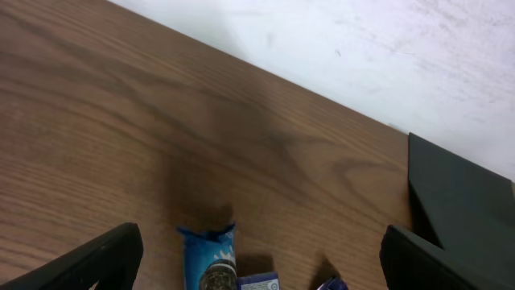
Determine the left-right offset of the blue rectangular packet near (210,261) from the fingertips.
1: left 4cm
2: right 4cm
Answer: 1
What is the depth gap between the gripper fingertips and the blue rectangular packet near (210,261), along the approach direction only?
1: 13cm
2: 4cm
3: 7cm
Answer: 3
